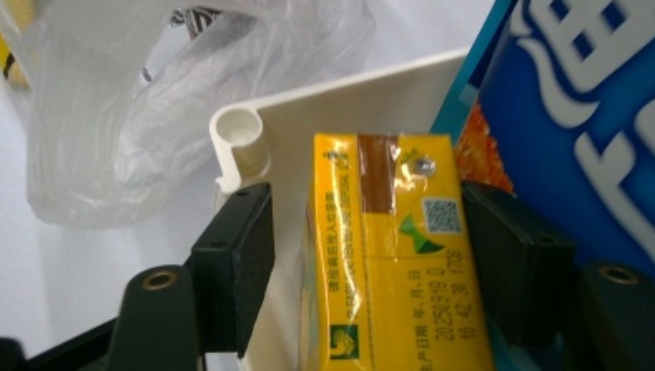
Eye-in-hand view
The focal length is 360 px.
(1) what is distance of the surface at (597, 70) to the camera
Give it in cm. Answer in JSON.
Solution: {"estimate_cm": 7.6}
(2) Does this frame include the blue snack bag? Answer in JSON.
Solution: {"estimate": true}
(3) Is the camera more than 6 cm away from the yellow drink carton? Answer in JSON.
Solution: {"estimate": true}
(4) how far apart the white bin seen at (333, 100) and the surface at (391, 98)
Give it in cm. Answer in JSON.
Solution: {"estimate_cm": 3.2}
